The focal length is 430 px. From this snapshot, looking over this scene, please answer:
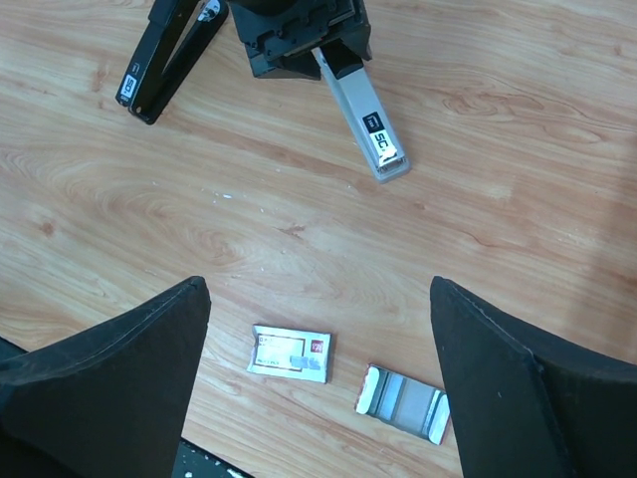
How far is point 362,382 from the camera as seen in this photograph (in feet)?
1.13

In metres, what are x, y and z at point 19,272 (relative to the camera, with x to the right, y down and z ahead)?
(-0.307, 0.034, 0.435)

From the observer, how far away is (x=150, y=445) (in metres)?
0.10

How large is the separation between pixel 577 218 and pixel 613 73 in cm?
13.0

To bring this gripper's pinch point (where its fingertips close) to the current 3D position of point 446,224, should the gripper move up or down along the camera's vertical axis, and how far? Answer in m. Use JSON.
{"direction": "up", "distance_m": 0.029}

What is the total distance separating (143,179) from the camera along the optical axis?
1.397 ft

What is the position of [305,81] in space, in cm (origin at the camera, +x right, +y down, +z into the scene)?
(-1.3, -15.2, 41.0)

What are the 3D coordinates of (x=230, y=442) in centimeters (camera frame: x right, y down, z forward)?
(-7.5, 17.2, 36.1)

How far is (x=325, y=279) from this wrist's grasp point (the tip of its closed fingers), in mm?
222

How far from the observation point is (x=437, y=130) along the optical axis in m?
0.38

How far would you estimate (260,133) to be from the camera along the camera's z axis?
409 millimetres

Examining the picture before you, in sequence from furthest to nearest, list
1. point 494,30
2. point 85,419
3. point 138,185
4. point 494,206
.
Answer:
point 138,185 → point 494,30 → point 494,206 → point 85,419

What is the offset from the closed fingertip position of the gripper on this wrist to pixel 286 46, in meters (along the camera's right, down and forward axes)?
(-0.016, -0.147, 0.137)

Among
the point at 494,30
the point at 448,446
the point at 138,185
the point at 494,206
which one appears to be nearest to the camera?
the point at 448,446

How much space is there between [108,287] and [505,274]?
360 millimetres

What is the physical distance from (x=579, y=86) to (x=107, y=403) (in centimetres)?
41.3

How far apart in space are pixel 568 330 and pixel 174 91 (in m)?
0.42

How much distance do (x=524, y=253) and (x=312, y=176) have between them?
0.19m

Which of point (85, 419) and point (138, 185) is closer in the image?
point (85, 419)

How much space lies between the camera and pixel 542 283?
335mm

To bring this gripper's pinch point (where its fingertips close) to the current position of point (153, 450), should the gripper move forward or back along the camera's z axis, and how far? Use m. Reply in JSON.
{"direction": "back", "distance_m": 0.049}

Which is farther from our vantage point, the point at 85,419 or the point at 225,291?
the point at 225,291

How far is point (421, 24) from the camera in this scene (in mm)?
396

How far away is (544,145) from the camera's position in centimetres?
35.4

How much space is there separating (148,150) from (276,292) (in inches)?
7.83

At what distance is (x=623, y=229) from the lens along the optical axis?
1.084 feet

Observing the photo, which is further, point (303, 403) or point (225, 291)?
point (225, 291)
